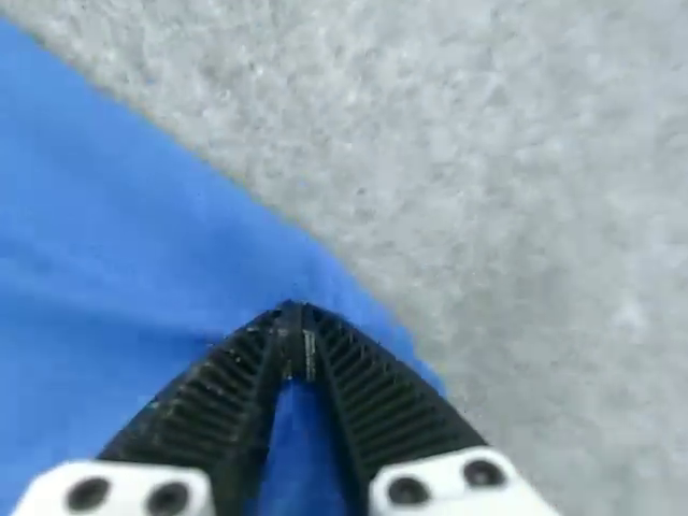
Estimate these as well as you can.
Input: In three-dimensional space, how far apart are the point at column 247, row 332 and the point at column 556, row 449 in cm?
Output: 11.6 cm
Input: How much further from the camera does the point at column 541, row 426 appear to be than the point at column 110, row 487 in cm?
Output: 8.8 cm
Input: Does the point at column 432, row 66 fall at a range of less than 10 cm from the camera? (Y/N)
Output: N
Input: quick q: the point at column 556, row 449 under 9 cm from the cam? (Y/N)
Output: N
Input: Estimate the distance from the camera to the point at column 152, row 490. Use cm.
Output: 7.2 cm
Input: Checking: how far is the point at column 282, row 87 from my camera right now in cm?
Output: 13.1 cm
